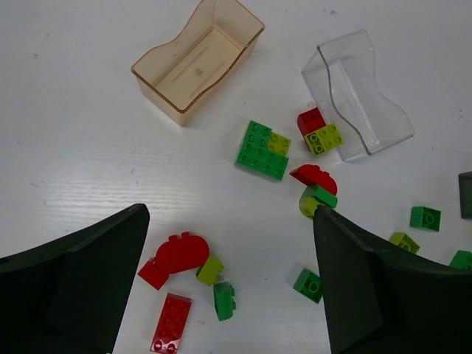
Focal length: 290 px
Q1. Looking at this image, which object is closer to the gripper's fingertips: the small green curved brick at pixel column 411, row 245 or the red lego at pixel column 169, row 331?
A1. the red lego

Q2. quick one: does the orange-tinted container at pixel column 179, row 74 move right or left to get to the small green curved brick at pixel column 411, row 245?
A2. right

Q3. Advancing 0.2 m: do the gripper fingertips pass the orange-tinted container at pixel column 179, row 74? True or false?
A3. false

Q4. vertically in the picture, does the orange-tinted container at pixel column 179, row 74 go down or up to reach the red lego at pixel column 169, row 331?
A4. down

